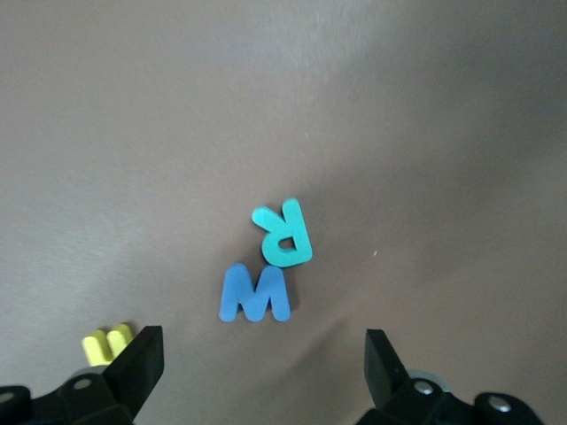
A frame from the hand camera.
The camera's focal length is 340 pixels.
The z-distance from the camera to the spot at pixel 21,27 is 7 inches.
A string stretched from the spot at pixel 485,333 to the spot at pixel 152,295 would measure 7 inches.
The depth at the spot at pixel 460,289 is 7 inches.
By my estimate, the spot at pixel 152,295 is 7 inches from the camera.
Seen from the camera, the spot at pixel 391,99 lies at a depth of 7 inches.
The depth at the spot at pixel 485,333 is 8 inches.
Measured from the camera, the spot at pixel 554,275 is 7 inches away.
